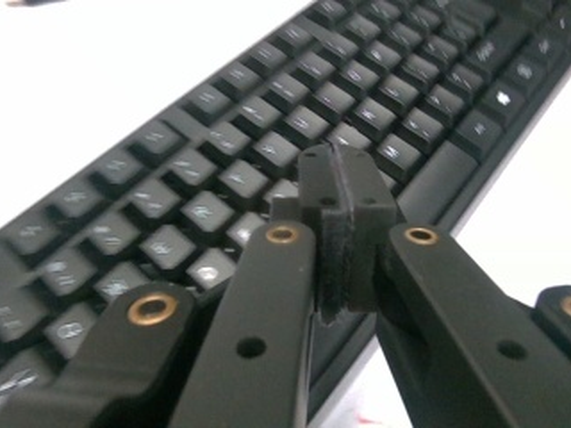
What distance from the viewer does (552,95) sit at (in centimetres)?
19.7

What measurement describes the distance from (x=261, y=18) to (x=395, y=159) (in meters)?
0.14

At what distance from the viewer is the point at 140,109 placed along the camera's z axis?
0.20m

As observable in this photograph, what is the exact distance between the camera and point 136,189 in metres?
0.15

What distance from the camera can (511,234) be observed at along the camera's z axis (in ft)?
0.53

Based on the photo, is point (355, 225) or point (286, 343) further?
point (355, 225)

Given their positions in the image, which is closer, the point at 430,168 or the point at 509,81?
the point at 430,168

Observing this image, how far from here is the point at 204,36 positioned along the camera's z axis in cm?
22.5

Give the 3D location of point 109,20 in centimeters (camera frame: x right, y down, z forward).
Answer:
(-10.4, -11.5, 23.3)

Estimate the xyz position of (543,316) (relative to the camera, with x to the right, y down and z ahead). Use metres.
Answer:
(0.042, 0.017, 0.061)

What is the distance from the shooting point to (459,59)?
188mm

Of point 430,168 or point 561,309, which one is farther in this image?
point 430,168

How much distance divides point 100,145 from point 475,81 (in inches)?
7.03

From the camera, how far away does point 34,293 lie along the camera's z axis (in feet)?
0.43

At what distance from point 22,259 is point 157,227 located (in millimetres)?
47

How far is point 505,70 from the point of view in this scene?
18.1 cm

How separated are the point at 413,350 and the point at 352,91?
0.427 feet

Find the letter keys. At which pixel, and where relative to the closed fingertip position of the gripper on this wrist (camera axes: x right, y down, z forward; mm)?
(302, 123), offset (-3, -33, 56)
